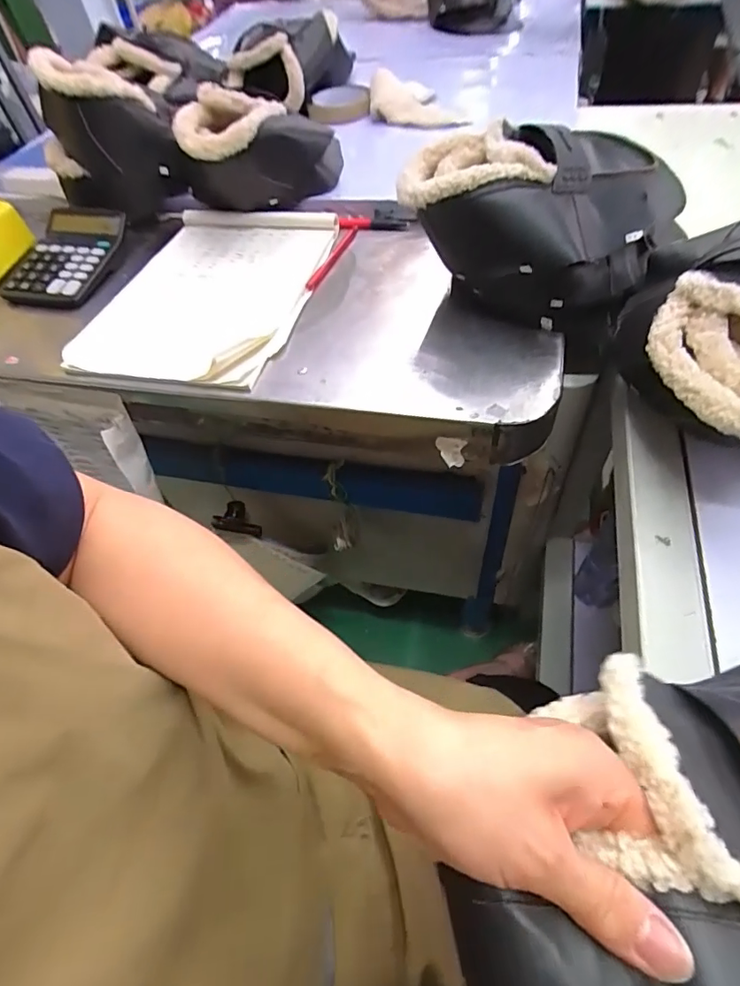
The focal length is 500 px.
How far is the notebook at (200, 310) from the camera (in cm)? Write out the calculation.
Edges: (62, 366), (335, 216)
Physical span ≈ 34.5 cm
Span in pixels = √((335 - 62)² + (366 - 216)²) = 311 px
Depth = focal length × physical span / span in pixels = 500 × 34.5 / 311 = 55.5 cm
